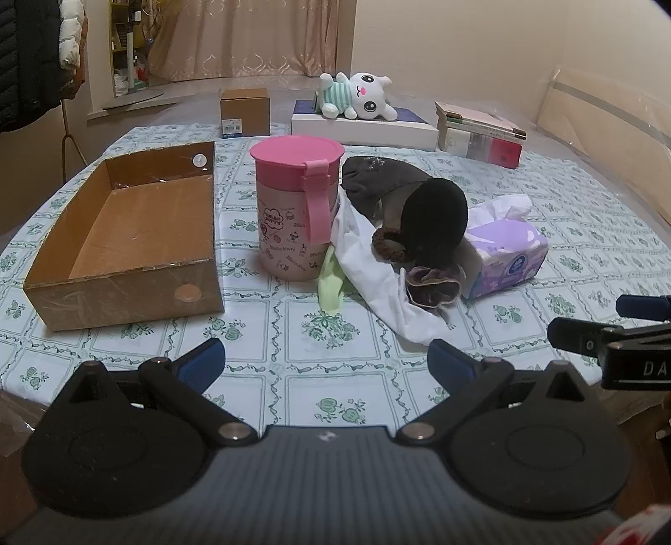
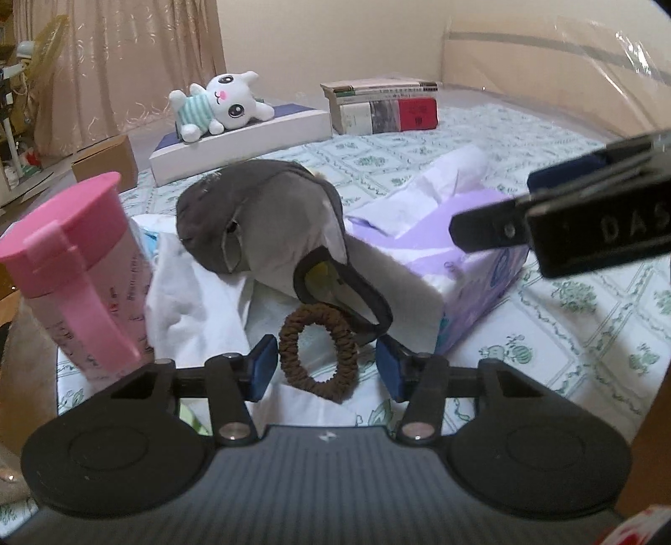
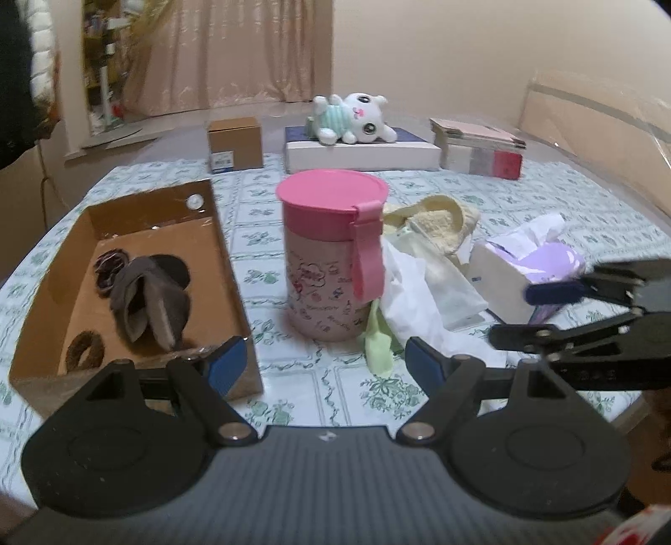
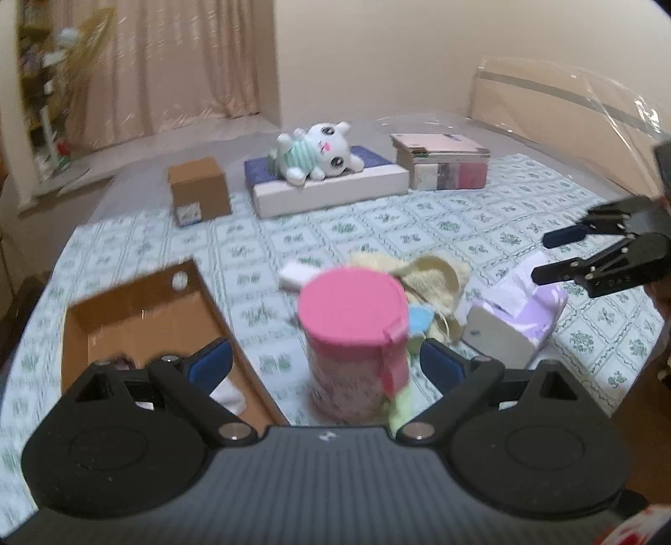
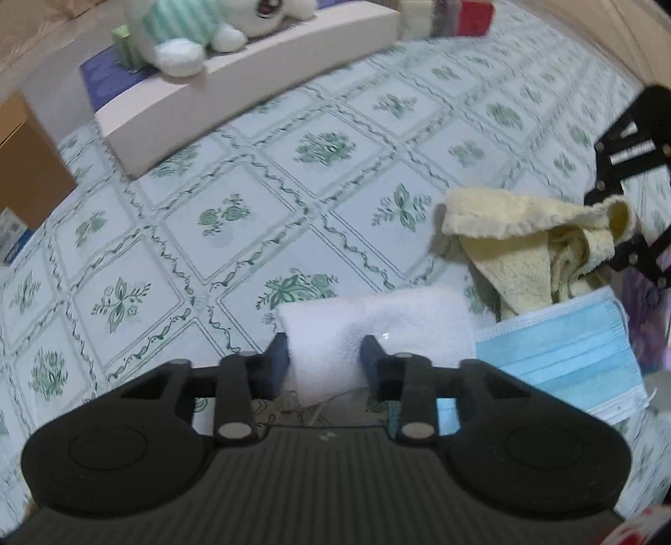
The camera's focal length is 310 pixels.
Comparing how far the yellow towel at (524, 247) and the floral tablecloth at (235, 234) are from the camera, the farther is the floral tablecloth.
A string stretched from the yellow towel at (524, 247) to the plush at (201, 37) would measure 29.7 centimetres.
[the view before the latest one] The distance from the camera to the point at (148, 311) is 41.0 centimetres.
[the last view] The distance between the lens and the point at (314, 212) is 22.1 centimetres.
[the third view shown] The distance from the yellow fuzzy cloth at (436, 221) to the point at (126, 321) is 34.9 centimetres.
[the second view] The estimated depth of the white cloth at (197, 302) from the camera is 18.3 centimetres.
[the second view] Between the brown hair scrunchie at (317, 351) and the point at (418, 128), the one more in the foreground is the brown hair scrunchie at (317, 351).
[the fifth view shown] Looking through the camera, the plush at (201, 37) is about 19.8 centimetres away.
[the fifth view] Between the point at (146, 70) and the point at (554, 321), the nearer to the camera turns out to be the point at (554, 321).
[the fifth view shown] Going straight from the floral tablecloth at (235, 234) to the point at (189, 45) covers 16.7 centimetres.
